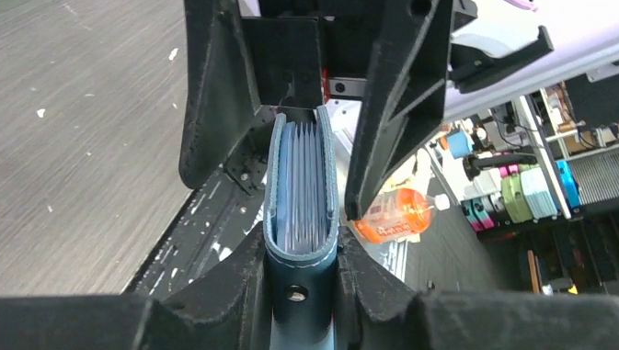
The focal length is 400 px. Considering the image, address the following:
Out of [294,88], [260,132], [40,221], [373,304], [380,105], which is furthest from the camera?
[260,132]

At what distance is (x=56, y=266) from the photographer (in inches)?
15.31

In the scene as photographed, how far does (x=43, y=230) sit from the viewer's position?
1.275 feet

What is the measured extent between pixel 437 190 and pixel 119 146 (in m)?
1.245

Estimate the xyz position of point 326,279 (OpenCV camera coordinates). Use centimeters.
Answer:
(0.4, 2.8, 10.7)

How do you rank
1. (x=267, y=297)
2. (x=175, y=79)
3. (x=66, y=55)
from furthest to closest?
(x=175, y=79), (x=66, y=55), (x=267, y=297)

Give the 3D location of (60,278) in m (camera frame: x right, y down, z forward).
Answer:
(-0.247, 0.103, 0.387)

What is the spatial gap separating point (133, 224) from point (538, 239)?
5389mm

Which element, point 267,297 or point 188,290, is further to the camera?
point 267,297

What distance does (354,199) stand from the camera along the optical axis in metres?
0.142

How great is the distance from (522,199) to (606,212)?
90.2cm

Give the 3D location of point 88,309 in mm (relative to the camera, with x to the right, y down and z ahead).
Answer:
(-19, 11, 33)

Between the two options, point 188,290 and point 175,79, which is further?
point 175,79

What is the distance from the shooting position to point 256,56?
0.671 feet

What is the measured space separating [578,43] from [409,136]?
0.764m

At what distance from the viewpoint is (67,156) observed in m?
0.431

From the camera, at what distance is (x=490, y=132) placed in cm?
103.5

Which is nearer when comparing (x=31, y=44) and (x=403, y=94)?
(x=403, y=94)

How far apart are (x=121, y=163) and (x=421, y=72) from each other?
413 millimetres

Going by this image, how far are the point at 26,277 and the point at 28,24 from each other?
281mm

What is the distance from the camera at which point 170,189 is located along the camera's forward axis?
1.732ft

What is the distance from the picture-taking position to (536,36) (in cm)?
44.0

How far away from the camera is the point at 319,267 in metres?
0.103
